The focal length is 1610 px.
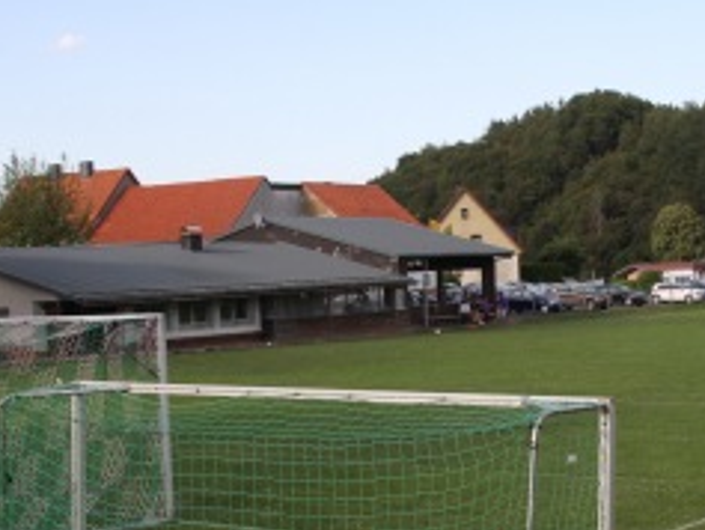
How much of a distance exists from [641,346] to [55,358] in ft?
87.1

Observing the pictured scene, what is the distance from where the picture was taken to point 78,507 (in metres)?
10.8

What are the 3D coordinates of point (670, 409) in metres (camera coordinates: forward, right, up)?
(23.83, 4.78, -2.16)

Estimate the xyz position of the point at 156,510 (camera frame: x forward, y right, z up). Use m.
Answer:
(14.01, -1.69, -2.12)

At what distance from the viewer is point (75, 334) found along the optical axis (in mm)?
16936

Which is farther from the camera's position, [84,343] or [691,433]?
[691,433]

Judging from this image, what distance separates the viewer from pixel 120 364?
55.5ft

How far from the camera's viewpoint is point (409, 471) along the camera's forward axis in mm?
16180

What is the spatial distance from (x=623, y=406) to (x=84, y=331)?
10526 millimetres

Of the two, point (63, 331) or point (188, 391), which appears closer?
point (188, 391)

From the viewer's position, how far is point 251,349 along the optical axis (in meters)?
51.0

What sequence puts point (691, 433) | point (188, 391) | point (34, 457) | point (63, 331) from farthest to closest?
point (691, 433) → point (63, 331) → point (34, 457) → point (188, 391)

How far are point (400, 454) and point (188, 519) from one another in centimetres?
383

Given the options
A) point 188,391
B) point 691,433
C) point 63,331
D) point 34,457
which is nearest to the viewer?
point 188,391

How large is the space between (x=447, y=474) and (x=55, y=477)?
162 inches

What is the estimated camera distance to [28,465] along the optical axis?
1309 centimetres

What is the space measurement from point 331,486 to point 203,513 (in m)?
1.52

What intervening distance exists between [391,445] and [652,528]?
16.3 feet

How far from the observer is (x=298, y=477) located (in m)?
16.0

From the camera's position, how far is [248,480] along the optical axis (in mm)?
15925

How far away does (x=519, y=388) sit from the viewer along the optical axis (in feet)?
94.8

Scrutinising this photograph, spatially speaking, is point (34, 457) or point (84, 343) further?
point (84, 343)

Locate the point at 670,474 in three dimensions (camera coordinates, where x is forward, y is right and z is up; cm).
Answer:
(1667, 335, -221)
